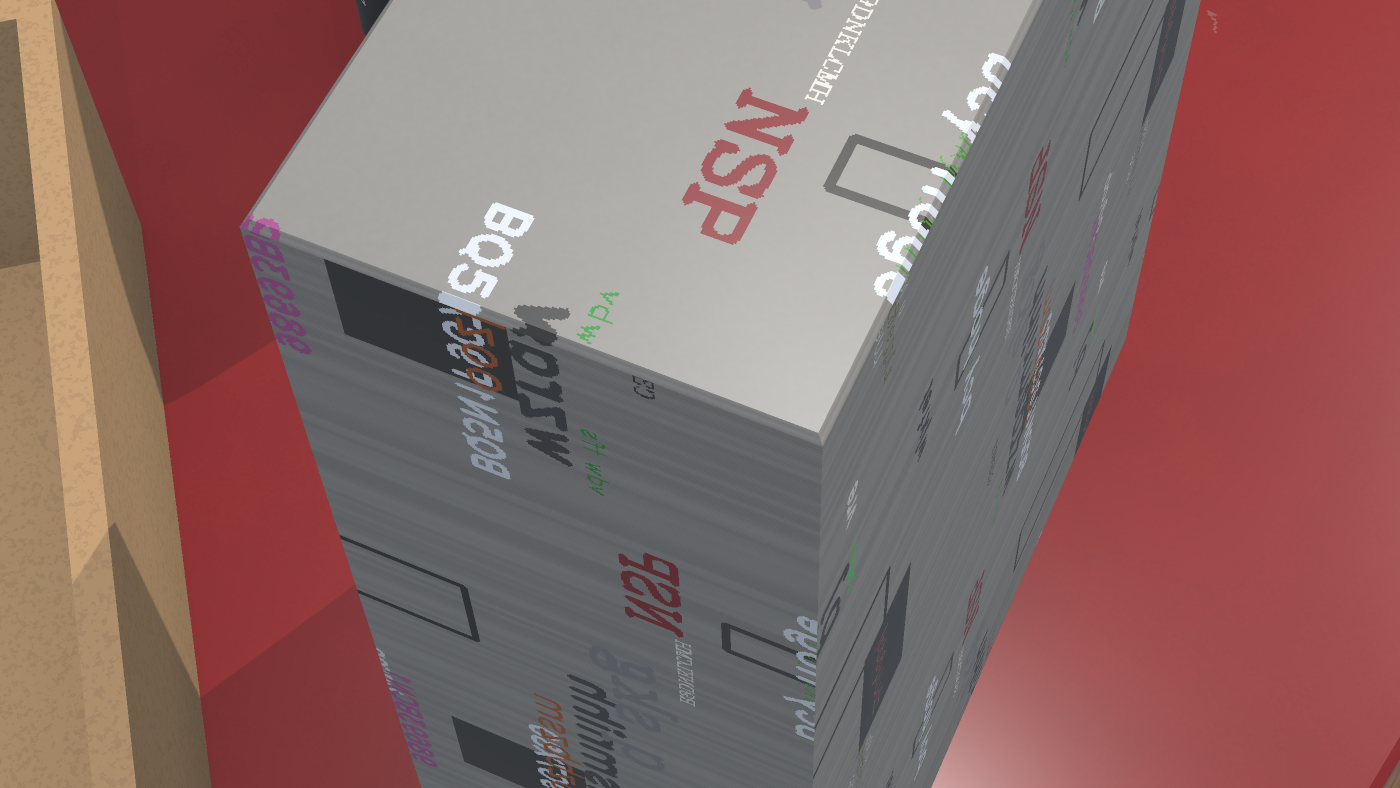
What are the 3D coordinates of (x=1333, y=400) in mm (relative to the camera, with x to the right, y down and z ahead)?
(123, 1, 482)

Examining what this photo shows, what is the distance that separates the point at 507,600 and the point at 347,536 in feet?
0.07

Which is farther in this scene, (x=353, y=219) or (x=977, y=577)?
(x=977, y=577)

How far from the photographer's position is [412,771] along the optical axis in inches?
17.62

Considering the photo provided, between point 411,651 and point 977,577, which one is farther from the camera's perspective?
point 977,577

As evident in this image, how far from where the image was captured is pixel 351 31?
53.6 cm

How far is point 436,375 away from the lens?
0.26 meters

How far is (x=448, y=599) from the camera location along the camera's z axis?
30.7cm

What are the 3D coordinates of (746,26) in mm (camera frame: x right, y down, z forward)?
(5, -38, 259)

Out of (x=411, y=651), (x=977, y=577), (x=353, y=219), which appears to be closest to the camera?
(x=353, y=219)

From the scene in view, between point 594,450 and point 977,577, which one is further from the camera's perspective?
point 977,577

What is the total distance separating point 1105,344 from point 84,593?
187mm

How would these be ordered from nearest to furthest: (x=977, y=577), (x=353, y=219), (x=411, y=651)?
(x=353, y=219) < (x=411, y=651) < (x=977, y=577)

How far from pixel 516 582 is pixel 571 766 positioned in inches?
2.09

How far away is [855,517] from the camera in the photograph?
265 mm

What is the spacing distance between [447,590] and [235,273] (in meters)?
0.21

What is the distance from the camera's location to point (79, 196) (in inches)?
16.99

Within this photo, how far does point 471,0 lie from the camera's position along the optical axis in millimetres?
262

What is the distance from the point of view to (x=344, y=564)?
47.0 cm

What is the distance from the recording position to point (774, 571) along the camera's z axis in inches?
10.25

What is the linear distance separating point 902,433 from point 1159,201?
0.811 ft

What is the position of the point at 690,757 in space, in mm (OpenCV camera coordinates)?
(-1, 46, 315)
